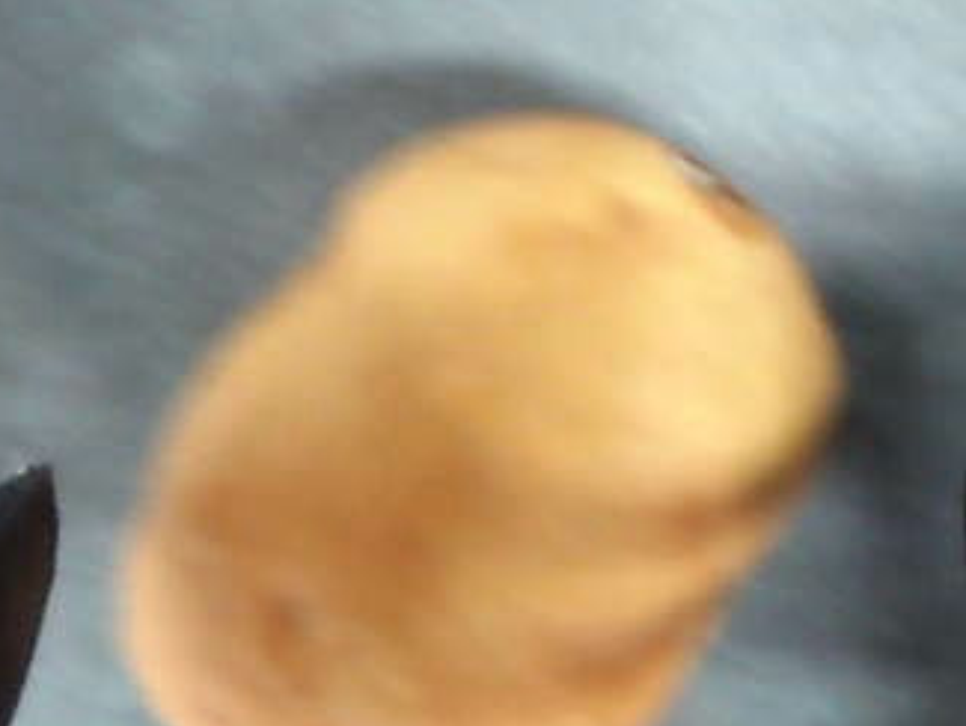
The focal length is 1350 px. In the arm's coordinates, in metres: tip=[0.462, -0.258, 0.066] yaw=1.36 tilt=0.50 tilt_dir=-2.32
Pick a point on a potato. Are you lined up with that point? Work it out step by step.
Potato: at (477, 498)
Spot straight below the gripper: (514, 507)
Offset right in the picture ≈ -0.002 m
Offset up in the picture ≈ 0.002 m
Picture right, in the arm's axes = (cos(yaw), sin(yaw)) = (cos(1.36), sin(1.36)) = (0.209, 0.978)
Picture up, in the arm's axes = (-sin(yaw), cos(yaw)) = (-0.978, 0.209)
Move = offset right × picture right + offset up × picture up = -0.002 × (0.209, 0.978) + 0.002 × (-0.978, 0.209) = (-0.002, -0.002) m
New position = tip + move = (0.462, -0.258) + (-0.002, -0.002) = (0.460, -0.260) m
Length of the move = √((-0.002)² + (-0.002)²) = 0.003 m
Lined up (within 0.02 m)? 0.003 < 0.02, so yes
